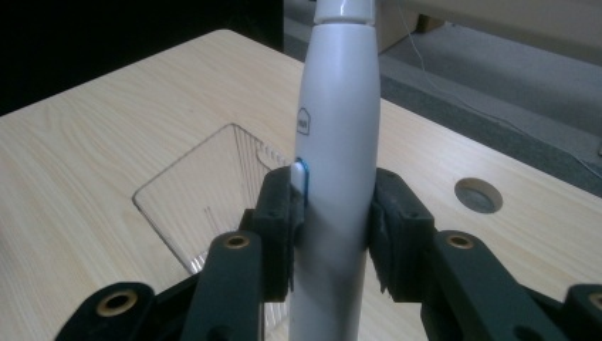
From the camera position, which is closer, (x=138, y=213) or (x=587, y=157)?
(x=138, y=213)

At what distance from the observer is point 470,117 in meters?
1.552

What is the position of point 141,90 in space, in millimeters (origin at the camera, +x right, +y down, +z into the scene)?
(-241, -121, 466)

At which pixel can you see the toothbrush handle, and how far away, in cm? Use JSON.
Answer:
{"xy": [338, 164], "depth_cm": 8.3}

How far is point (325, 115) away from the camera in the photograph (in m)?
0.081

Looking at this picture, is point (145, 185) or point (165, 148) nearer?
point (145, 185)

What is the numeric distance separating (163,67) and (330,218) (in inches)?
20.40

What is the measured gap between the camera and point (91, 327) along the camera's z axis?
0.051 meters

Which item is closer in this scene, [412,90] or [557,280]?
[557,280]

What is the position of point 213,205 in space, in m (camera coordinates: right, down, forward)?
(-0.073, 0.030, 0.261)

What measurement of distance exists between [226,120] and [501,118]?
1.595 m

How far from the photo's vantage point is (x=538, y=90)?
1706 millimetres

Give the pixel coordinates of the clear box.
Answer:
(206,206)

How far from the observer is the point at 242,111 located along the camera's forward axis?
1.411ft

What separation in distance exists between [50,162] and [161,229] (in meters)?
0.247

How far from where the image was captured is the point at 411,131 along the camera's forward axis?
1.325 ft

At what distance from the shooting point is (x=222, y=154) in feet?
0.787

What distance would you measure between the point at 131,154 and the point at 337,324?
359mm

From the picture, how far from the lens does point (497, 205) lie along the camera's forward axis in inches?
13.10
